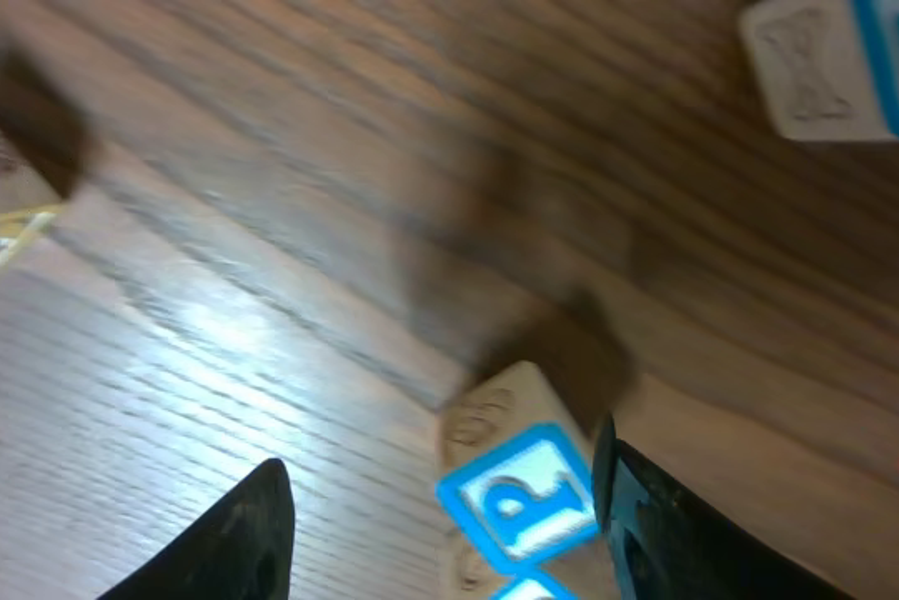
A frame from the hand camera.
**Question:** The gripper stays where it is. In which sideways direction in the picture should the blue-lettered cube seen at x=858, y=59 be moved to line up with it?
**Answer:** Left

**Question:** Looking at this image, if the gripper moves 1 cm forward, will the fingertips stop short of the blue-lettered cube seen at x=858, y=59?
**Answer:** Yes

